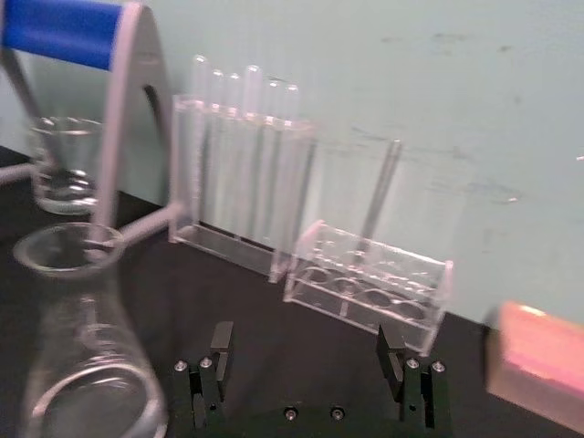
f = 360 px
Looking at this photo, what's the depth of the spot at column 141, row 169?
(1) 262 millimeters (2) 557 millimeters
2
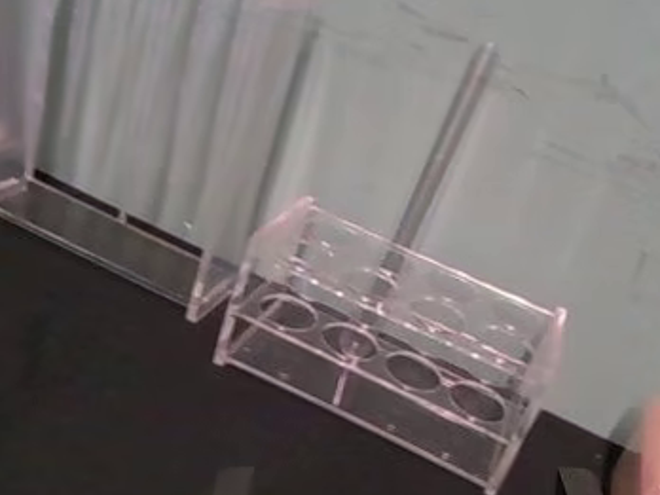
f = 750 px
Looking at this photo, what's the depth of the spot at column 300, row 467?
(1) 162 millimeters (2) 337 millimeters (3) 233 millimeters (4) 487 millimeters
2
